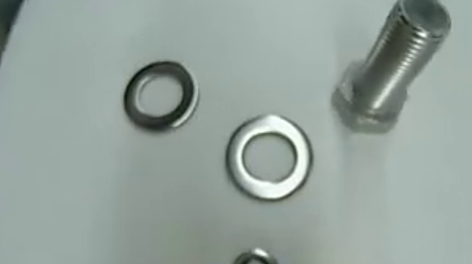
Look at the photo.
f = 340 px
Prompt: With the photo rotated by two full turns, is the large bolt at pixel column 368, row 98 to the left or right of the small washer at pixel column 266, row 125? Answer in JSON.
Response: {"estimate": "right"}

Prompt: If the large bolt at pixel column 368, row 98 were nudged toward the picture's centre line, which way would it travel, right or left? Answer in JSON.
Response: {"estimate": "left"}

